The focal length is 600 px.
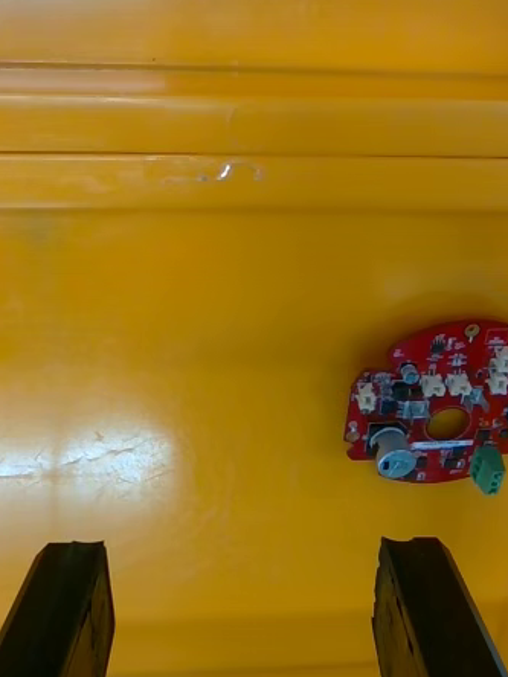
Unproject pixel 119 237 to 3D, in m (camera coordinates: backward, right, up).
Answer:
(-0.227, -0.052, 0.039)

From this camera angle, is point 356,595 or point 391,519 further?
point 356,595

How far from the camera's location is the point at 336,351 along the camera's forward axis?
25.7 cm

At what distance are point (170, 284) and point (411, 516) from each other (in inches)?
6.58

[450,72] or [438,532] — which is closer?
[450,72]

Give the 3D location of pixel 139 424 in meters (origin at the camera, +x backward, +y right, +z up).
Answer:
(-0.266, -0.050, -0.037)

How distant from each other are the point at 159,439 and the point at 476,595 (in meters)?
0.196

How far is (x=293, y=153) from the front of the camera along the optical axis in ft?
0.516

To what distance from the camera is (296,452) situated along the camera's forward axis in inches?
10.99

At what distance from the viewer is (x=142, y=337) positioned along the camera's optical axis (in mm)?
247

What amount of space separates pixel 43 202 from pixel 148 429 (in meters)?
0.134

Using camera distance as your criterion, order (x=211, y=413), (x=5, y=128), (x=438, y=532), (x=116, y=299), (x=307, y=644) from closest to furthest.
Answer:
(x=5, y=128) → (x=116, y=299) → (x=211, y=413) → (x=438, y=532) → (x=307, y=644)

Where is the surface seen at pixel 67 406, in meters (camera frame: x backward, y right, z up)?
(-0.259, -0.080, -0.029)

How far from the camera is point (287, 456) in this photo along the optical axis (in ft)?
0.919

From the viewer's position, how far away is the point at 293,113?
0.500 feet

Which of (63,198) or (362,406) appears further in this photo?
(362,406)

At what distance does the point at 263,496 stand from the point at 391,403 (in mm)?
77

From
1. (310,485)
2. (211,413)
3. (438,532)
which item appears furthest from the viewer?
(438,532)

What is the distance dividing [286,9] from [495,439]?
203mm

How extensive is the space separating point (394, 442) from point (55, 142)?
7.16 inches

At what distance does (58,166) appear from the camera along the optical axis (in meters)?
0.154

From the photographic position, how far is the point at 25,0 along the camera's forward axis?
18.9 centimetres

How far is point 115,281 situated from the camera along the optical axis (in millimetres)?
235
